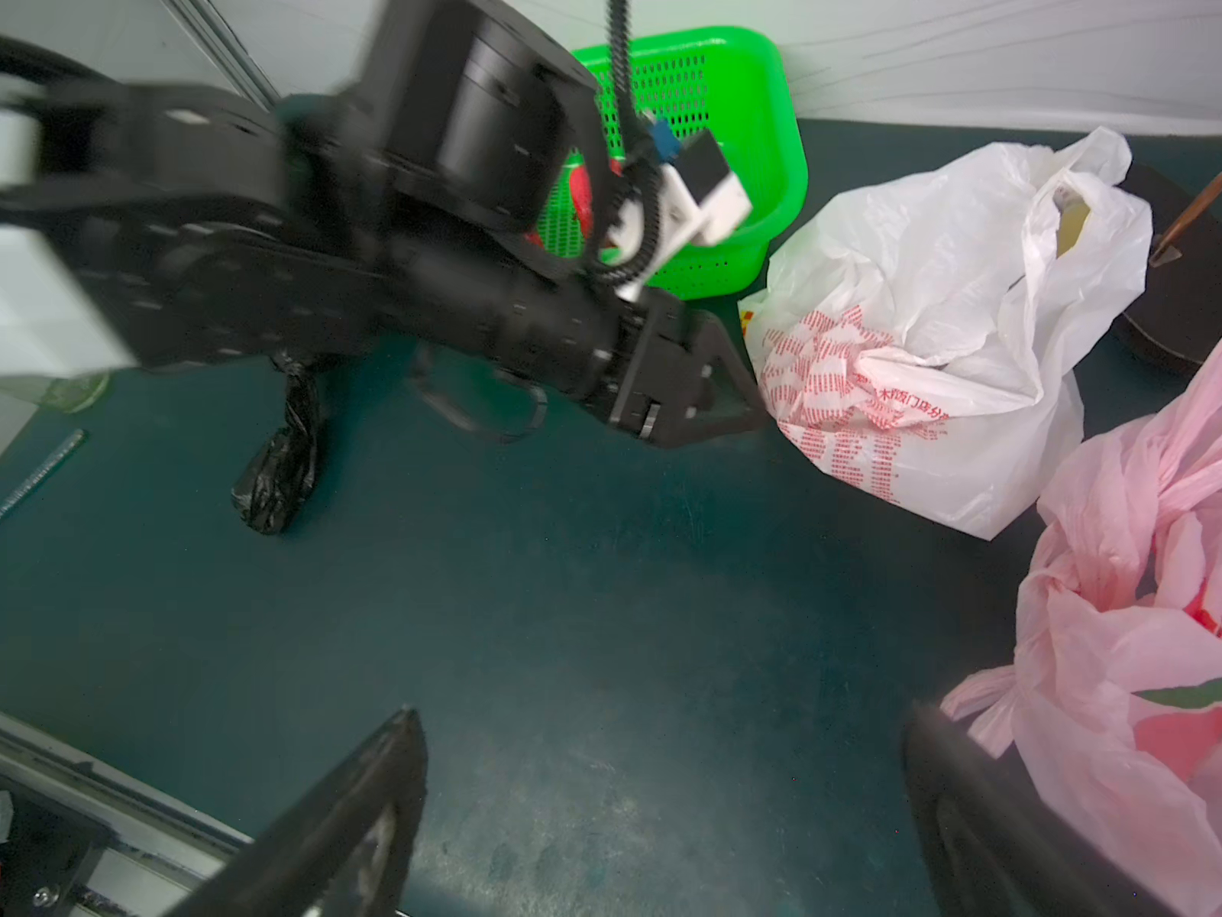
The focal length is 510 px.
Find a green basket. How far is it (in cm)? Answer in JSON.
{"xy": [706, 74], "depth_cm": 51.8}
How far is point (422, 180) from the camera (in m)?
0.172
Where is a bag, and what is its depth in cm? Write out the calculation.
Pixel: (925, 322)
Edges: (863, 488), (1004, 144)
Size in the image = √((1004 − 863)² + (488 − 144)²) = 372 px
Real size ≈ 25.5 cm
Distance from the camera = focal length × real size / size in the image = 510 × 25.5 / 372 = 35.0 cm
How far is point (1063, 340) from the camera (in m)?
0.337
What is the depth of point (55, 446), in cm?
51.7
